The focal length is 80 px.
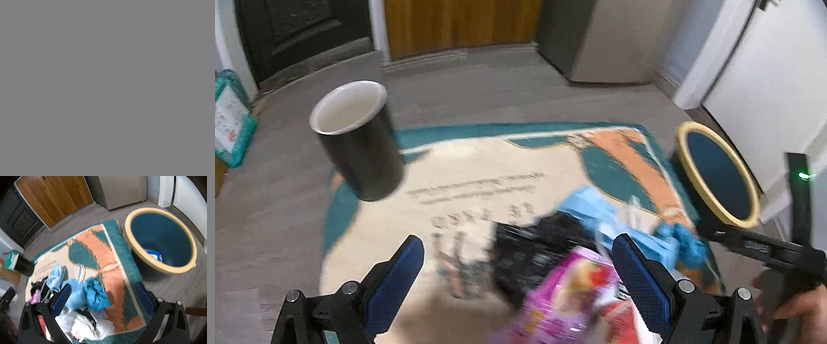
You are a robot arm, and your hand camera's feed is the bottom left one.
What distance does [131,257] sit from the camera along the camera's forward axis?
7.38 inches

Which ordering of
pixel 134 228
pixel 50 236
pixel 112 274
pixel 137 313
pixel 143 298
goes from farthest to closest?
pixel 50 236 > pixel 134 228 > pixel 112 274 > pixel 137 313 > pixel 143 298

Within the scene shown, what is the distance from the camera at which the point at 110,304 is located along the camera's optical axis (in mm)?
129

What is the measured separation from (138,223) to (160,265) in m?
0.190

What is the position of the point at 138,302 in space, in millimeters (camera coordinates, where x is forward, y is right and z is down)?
(140, 73, 87)

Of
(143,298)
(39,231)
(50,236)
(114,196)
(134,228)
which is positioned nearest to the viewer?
(143,298)

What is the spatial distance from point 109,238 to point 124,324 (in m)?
0.225

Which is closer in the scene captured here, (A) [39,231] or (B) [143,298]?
(B) [143,298]

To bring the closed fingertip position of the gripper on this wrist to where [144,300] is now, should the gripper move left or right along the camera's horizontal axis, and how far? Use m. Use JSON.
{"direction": "right", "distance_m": 0.047}

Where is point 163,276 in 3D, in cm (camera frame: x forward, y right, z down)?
(34.7, 33.0, 8.4)

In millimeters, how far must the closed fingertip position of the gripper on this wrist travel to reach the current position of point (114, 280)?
54

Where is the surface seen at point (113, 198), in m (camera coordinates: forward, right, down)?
(0.552, 0.092, -0.572)

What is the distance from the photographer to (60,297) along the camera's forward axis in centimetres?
7.4

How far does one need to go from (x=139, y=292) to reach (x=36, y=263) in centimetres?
43.7

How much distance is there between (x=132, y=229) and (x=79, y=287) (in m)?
0.229

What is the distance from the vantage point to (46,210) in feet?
1.737

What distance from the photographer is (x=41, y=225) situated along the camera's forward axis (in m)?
0.984

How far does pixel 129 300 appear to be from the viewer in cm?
14.8

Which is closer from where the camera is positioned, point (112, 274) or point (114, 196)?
point (112, 274)

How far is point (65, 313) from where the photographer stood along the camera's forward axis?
5.14 inches

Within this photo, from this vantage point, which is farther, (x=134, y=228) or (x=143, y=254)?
(x=134, y=228)

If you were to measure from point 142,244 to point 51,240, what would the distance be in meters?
0.880

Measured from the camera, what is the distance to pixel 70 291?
10.3 cm

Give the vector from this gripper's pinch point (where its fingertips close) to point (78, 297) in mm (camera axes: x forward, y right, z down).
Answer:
(10, -51, 33)

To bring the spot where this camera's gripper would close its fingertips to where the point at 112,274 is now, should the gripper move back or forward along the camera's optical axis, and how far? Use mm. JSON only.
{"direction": "forward", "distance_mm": 55}

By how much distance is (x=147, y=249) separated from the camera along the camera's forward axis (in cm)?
39.9
